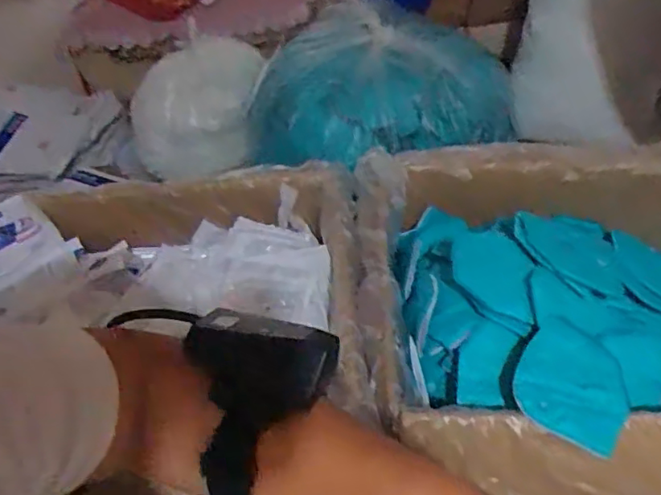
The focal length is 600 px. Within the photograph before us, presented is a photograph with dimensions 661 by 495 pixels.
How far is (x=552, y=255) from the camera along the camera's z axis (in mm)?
702

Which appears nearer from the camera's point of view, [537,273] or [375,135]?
[537,273]

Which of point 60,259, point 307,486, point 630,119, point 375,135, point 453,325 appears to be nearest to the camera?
point 307,486

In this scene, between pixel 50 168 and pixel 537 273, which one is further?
pixel 50 168

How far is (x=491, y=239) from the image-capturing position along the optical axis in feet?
2.358

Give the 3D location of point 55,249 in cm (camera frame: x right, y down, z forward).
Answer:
(-39.2, 0.3, 84.8)

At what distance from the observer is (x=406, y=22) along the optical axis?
1545 millimetres

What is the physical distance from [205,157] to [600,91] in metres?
1.170

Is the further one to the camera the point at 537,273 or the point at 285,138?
the point at 285,138

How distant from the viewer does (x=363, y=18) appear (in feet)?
5.184

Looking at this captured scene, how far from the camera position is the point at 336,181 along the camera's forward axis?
859 millimetres

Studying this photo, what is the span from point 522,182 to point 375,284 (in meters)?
0.322

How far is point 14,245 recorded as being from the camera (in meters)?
0.834

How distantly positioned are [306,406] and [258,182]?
2.016 feet

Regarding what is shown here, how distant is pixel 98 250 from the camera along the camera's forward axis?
2.961ft

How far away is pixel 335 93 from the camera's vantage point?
1.513 meters

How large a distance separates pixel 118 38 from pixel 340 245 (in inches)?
52.82

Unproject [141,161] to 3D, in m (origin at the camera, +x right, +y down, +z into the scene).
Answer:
(-0.533, -0.242, 1.682)

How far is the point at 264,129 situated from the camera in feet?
5.296

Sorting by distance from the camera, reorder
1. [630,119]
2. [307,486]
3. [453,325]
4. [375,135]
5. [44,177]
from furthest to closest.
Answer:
1. [630,119]
2. [44,177]
3. [375,135]
4. [453,325]
5. [307,486]

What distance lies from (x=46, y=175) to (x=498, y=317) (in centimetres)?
138.8

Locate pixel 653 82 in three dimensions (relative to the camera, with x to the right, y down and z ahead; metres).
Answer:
(0.948, -0.485, 1.748)

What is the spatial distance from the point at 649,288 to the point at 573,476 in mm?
270
